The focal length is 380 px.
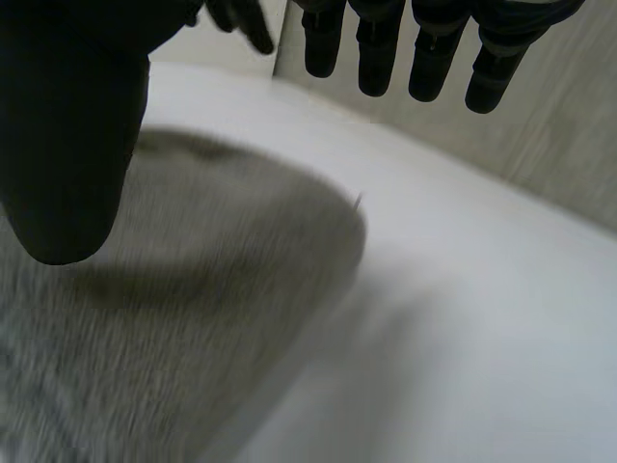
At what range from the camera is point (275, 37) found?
2.757ft

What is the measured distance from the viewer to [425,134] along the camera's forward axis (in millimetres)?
668

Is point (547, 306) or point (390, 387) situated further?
point (547, 306)

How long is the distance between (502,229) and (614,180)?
0.224 meters

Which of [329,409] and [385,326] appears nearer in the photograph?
[329,409]

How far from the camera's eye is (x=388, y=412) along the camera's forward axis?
174 mm

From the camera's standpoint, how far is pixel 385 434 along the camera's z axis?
16.4 centimetres

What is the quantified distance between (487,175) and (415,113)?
167mm

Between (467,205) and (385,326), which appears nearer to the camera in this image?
(385,326)

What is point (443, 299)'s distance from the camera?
0.262 m

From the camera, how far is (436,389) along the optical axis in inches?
7.57

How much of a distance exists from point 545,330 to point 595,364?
0.106ft

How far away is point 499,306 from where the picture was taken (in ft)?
0.893

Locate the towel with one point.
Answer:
(183, 317)

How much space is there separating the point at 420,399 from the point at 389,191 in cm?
26.6

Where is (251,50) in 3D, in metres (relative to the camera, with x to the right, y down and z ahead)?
(-0.117, -0.385, 0.820)

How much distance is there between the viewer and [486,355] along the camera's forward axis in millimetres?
223

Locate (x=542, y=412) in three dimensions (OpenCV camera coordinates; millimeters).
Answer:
(124, 96, 196)
